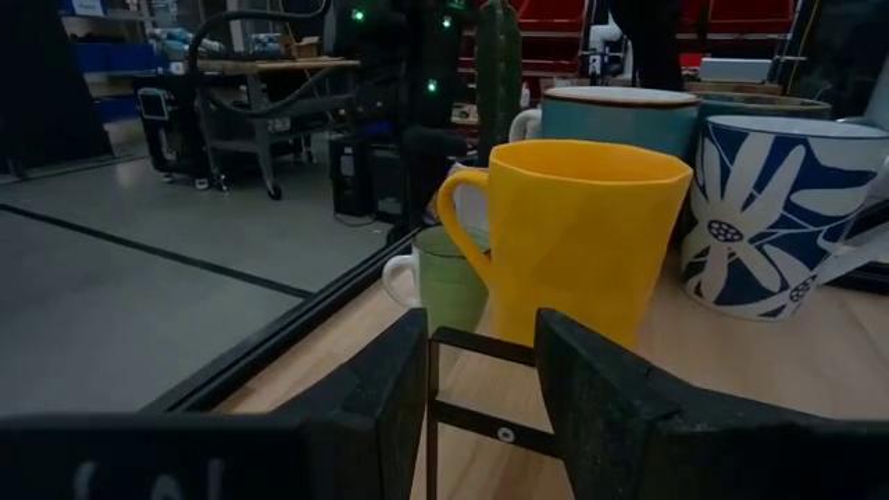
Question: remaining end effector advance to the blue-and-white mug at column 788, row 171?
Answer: Approximately 12.3 centimetres.

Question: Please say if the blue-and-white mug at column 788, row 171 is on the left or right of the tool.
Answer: Right.

